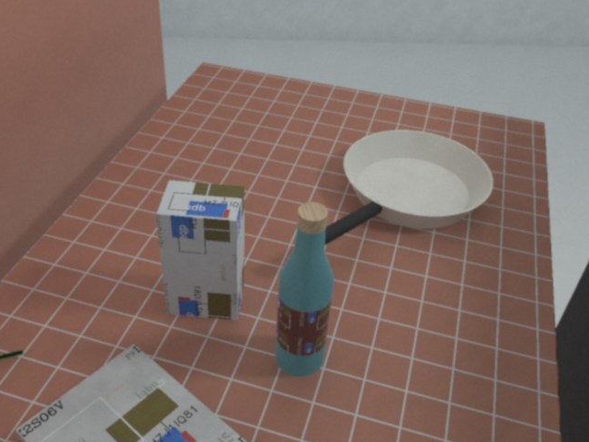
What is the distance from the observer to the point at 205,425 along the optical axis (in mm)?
670

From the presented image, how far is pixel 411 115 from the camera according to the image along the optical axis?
123.8 cm

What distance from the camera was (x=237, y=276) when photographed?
0.759 meters

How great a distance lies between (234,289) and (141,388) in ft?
0.523

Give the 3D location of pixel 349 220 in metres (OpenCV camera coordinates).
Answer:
(0.078, -0.001, 0.887)

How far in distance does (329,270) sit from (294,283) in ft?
0.133

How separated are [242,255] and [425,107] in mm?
636

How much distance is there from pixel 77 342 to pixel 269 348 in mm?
239

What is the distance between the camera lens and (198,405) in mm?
687

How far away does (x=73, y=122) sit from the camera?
3.628 feet

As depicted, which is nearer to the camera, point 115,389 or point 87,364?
point 115,389

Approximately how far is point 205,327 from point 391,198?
1.287ft

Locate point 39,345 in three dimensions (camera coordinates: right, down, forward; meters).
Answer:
(-0.314, 0.154, 0.759)

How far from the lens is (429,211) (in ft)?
3.275

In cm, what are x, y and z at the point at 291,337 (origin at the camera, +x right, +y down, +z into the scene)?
(-0.3, 13.2, 70.5)

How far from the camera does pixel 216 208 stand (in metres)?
0.715

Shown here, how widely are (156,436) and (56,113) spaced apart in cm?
62.5

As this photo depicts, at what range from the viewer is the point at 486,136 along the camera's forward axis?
3.908 feet

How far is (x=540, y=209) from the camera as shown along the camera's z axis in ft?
3.367
